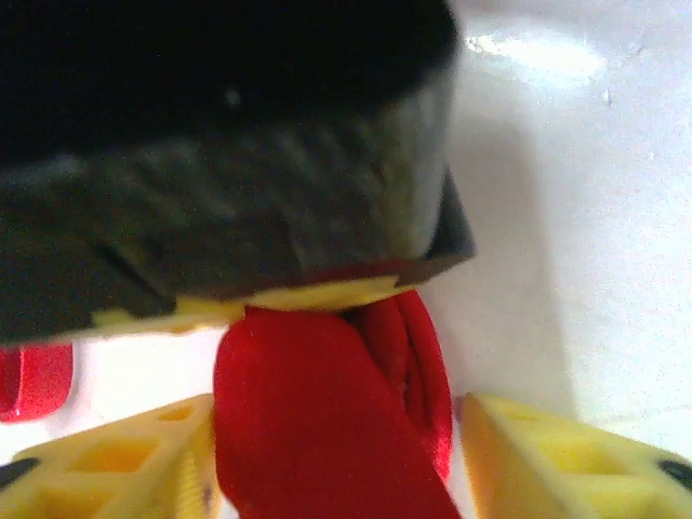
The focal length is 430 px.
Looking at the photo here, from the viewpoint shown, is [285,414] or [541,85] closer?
[285,414]

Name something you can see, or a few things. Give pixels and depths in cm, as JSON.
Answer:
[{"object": "red sock", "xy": [314, 422], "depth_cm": 7.0}]

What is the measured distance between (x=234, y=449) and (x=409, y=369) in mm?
39

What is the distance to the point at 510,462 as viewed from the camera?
0.065m

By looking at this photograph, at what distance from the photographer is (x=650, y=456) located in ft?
0.199

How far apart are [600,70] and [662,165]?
0.080ft

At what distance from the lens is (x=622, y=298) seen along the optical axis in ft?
0.279

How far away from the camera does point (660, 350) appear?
0.268 feet

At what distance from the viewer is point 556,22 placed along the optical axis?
95 millimetres

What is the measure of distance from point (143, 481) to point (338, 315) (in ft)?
0.149

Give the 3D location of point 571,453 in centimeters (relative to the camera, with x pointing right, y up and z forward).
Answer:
(3.5, -3.0, 6.5)

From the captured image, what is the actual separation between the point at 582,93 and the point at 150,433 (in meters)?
0.108

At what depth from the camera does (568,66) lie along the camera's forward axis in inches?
3.67

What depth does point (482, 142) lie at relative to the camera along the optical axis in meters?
0.099

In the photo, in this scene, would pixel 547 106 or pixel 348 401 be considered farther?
pixel 547 106

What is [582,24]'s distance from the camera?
9.3 cm

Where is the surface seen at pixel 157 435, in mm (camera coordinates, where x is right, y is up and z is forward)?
(-31, -29, 69)
